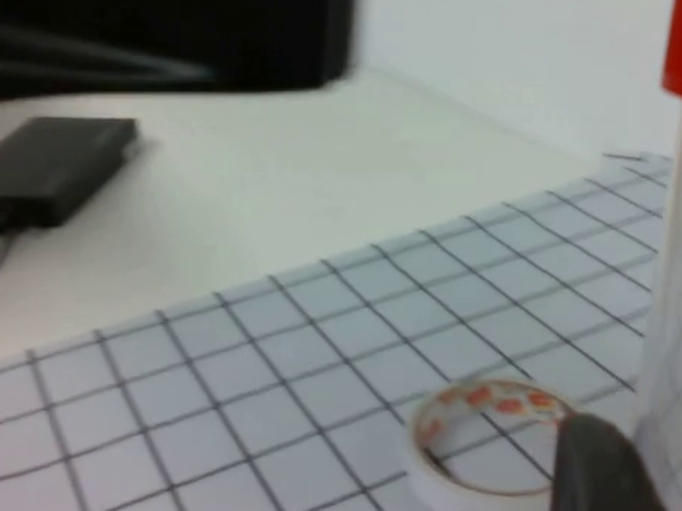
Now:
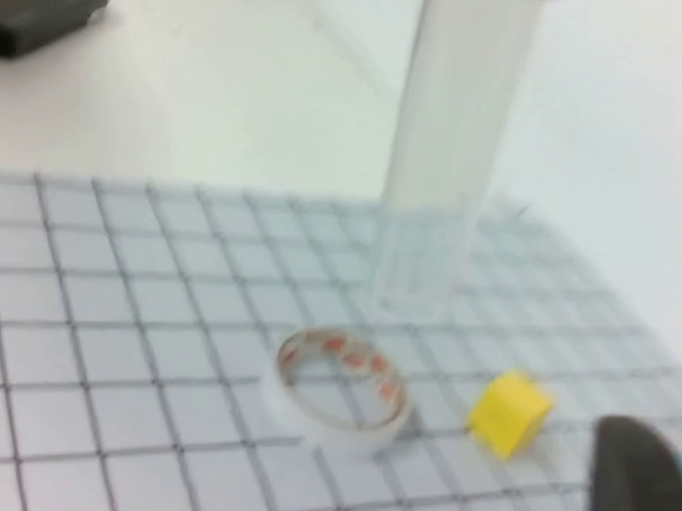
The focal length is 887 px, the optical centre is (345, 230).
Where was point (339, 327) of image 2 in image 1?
[475, 375]
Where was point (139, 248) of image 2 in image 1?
[226, 369]
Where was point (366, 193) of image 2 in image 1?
[462, 211]
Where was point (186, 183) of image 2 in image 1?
[261, 278]
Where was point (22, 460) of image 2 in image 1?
out of view
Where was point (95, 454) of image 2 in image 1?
out of view
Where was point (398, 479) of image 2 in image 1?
out of view
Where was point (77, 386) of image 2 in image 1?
out of view
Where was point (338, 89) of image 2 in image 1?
[397, 117]
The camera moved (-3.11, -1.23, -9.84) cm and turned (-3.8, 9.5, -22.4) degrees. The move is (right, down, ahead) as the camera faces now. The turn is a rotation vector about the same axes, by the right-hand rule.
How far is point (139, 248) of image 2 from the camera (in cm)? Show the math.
Match in image 1: (226, 369)
Lens distortion: small
With the camera's turn undone = (226, 369) rotated by (3.8, -9.5, 22.4) degrees = (42, 228)
Parallax in x = 42 - 139 = -97 px
Pixels from centre = 42 - 345 = -303 px
Depth = (focal length * move right - pixels from centre * move ahead) / parallax = (887 * (-3.11) - (-303) * (-9.84)) / (-97) = (-2758.57 - 2981.52) / (-97) = -5740.09 / (-97) = 59.2 cm
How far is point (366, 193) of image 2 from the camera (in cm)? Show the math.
Match in image 1: (462, 211)
Lens distortion: small
With the camera's turn undone = (462, 211) rotated by (3.8, -9.5, 22.4) degrees = (328, 171)
Parallax in x = 328 - 366 = -38 px
Pixels from centre = 328 - 345 = -17 px
Depth = (focal length * move right - pixels from centre * move ahead) / parallax = (887 * (-3.11) - (-17) * (-9.84)) / (-38) = (-2758.57 - 167.28) / (-38) = -2925.85 / (-38) = 77.0 cm
